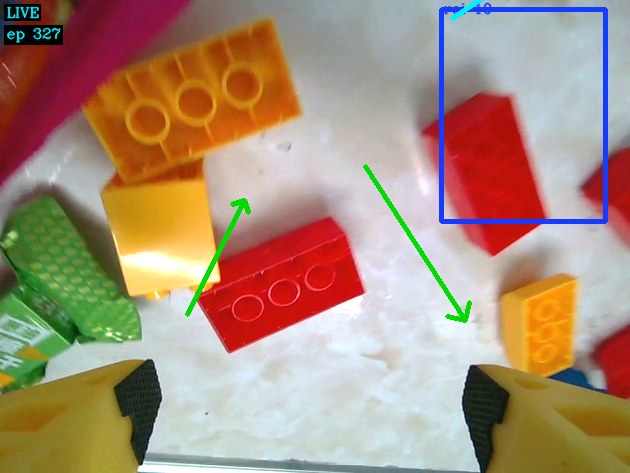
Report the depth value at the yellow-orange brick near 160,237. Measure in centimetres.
about 12.7 centimetres
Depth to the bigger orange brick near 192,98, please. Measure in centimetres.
about 12.2 centimetres
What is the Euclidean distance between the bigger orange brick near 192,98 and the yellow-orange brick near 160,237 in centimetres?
about 4.5 centimetres
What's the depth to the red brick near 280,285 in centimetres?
about 15.7 centimetres
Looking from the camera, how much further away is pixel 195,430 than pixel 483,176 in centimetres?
about 4.7 centimetres
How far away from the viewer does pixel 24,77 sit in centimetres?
about 10.5 centimetres
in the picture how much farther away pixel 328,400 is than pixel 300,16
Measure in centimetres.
about 8.1 centimetres
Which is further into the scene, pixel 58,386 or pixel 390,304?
pixel 390,304
